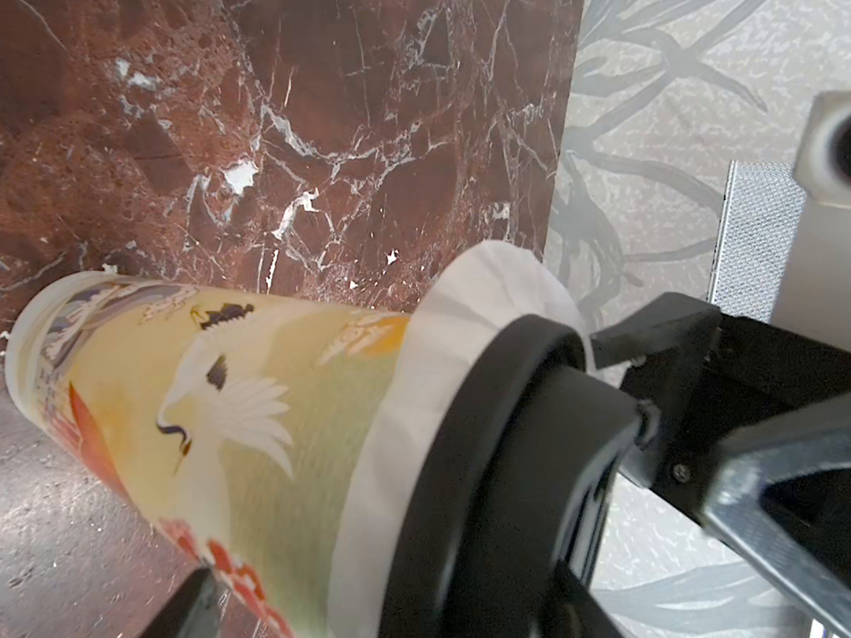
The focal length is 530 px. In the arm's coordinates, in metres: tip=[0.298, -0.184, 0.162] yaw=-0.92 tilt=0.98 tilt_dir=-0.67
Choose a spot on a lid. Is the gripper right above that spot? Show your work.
Lid: at (497, 477)
Going straight down, the gripper lands at: (106, 447)
Offset right in the image ≈ 0.006 m
Offset up in the image ≈ 0.027 m (measured parallel to the ground, though from here the point appears below the landing spot)
Image right, in the arm's axes = (cos(yaw), sin(yaw)) = (cos(-0.92), sin(-0.92)) = (0.606, -0.796)
Image up, in the arm's axes = (-sin(yaw), cos(yaw)) = (0.796, 0.606)
Move = offset right · image right + offset up · image up = 0.006 · (0.606, -0.796) + 0.027 · (0.796, 0.606) = (0.025, 0.012) m
New position = tip + move = (0.298, -0.184) + (0.025, 0.012) = (0.323, -0.172) m
Length of the move = √(0.025² + 0.012²) = 0.028 m
Lined up (within 0.02 m)? 0.028 ≥ 0.02, so no
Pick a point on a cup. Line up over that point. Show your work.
Cup: at (235, 412)
Going straight down, the gripper lands at: (106, 447)
Offset right in the image ≈ 0.000 m
Offset up in the image ≈ 0.025 m
Image right, in the arm's axes = (cos(yaw), sin(yaw)) = (cos(-0.92), sin(-0.92)) = (0.606, -0.796)
Image up, in the arm's axes = (-sin(yaw), cos(yaw)) = (0.796, 0.606)
Move = offset right · image right + offset up · image up = 0.000 · (0.606, -0.796) + 0.025 · (0.796, 0.606) = (0.020, 0.015) m
New position = tip + move = (0.298, -0.184) + (0.020, 0.015) = (0.318, -0.169) m
Length of the move = √(0.020² + 0.015²) = 0.025 m
Lined up before moving (within 0.02 m)? 0.025 ≥ 0.02, so no
